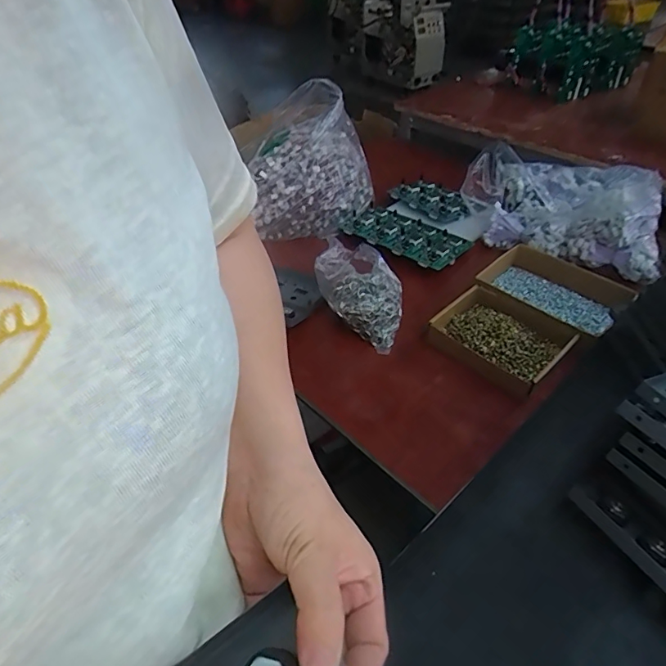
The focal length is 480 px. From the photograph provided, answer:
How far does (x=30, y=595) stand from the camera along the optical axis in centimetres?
14.9

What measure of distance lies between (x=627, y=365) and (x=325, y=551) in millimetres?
529

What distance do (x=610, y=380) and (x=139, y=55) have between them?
61.5cm

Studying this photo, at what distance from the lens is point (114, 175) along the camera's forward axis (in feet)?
0.556

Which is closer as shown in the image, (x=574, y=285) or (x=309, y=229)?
(x=574, y=285)

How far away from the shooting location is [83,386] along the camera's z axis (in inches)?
6.26

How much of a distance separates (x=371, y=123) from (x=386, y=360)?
121.5 centimetres

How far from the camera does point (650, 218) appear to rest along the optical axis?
32.25 inches

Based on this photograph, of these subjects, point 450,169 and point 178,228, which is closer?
point 178,228

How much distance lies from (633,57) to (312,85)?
0.935 metres

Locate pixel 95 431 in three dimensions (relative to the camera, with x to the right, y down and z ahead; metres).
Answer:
(-0.080, 0.033, 0.161)

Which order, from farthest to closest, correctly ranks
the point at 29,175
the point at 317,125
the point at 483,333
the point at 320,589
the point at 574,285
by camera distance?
the point at 317,125
the point at 574,285
the point at 483,333
the point at 320,589
the point at 29,175

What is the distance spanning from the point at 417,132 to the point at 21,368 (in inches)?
50.93

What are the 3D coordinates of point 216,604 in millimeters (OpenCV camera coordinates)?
(-59, 137, 242)

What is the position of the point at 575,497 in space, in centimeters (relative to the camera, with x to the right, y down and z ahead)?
(23.2, 15.7, 45.8)

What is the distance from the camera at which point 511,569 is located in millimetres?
438

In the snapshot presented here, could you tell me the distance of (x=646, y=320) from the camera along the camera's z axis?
1.970ft

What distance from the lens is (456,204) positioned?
0.988m

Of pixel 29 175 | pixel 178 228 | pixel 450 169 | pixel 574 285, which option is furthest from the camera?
pixel 450 169

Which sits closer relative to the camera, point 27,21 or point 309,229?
point 27,21

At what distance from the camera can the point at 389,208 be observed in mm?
1004

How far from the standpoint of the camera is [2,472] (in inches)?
5.67

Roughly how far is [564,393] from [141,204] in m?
0.589
